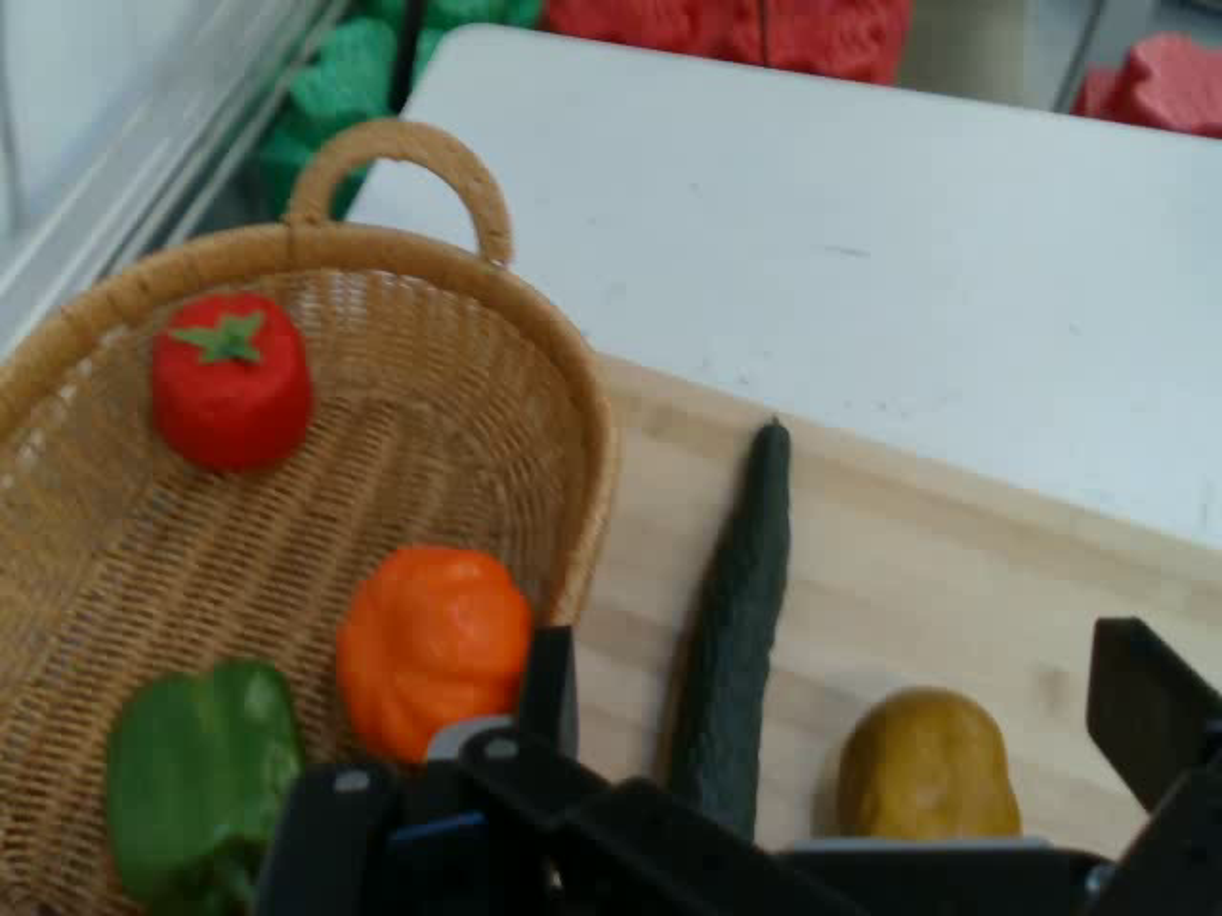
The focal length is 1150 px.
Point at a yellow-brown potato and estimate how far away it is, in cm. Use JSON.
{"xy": [923, 762], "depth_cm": 41.3}
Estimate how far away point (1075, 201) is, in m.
0.69
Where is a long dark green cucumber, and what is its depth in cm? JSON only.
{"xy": [718, 720], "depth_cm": 43.9}
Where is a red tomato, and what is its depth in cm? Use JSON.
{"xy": [231, 373], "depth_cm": 49.0}
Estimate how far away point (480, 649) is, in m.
0.41
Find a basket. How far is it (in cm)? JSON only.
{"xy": [464, 430], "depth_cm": 55.3}
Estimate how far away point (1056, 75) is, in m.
1.32
